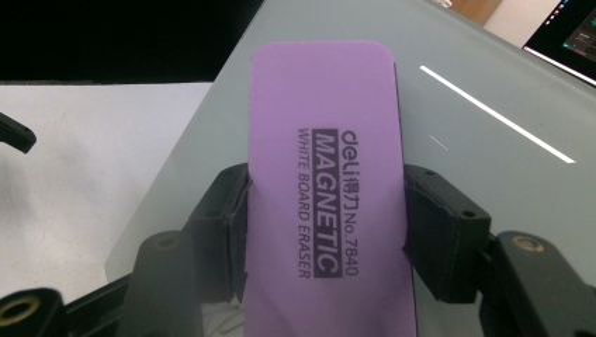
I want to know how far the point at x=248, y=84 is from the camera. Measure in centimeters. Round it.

Estimated at 19 centimeters.

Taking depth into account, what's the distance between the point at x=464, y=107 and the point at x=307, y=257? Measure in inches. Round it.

Estimated: 4 inches.

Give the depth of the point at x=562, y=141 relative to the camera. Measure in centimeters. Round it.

11 centimeters.

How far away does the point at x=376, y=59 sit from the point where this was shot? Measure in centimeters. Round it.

Its depth is about 9 centimeters.

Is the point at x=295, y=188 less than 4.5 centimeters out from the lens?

no

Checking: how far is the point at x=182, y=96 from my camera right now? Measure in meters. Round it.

It's 0.49 meters away.

